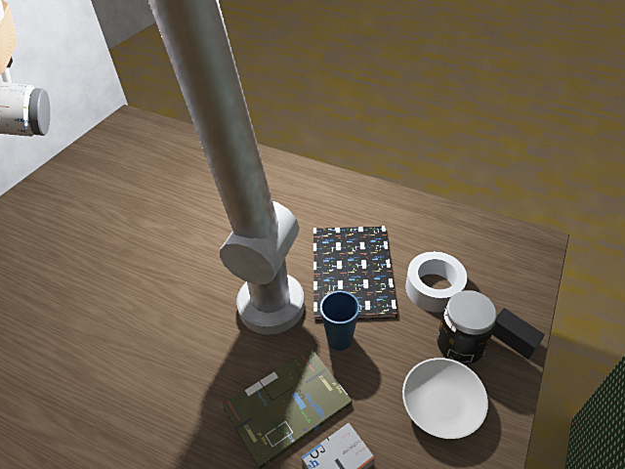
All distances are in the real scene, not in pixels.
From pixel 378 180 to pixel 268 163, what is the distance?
0.933 feet

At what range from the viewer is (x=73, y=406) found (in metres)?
0.868

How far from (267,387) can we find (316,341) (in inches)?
4.99

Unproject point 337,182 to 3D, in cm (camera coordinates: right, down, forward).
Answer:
(6.2, -12.8, 122.9)

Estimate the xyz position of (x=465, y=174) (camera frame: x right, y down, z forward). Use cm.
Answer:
(74.6, -29.4, 240.6)

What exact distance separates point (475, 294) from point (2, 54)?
2.662 ft

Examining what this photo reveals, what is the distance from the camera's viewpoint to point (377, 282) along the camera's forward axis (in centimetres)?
99.7

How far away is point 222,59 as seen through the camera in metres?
0.601

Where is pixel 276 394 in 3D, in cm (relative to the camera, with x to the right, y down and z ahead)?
(-5.9, 26.7, 84.8)

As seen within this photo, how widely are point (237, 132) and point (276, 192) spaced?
0.547m

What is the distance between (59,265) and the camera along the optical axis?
108.3 centimetres

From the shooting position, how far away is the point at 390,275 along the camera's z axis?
3.311 feet

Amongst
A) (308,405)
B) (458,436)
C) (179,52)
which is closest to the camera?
(179,52)

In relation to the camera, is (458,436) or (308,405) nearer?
(458,436)

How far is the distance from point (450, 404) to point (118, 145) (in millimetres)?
1048

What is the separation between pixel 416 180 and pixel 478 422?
5.635ft

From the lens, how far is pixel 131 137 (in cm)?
138.2

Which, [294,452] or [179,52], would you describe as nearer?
[179,52]

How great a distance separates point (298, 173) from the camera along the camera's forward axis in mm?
1256

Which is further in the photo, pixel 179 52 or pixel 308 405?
pixel 308 405

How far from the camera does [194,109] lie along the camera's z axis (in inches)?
25.10

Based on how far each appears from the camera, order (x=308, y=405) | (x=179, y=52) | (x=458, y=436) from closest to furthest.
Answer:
(x=179, y=52), (x=458, y=436), (x=308, y=405)

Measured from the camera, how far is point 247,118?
0.674 meters
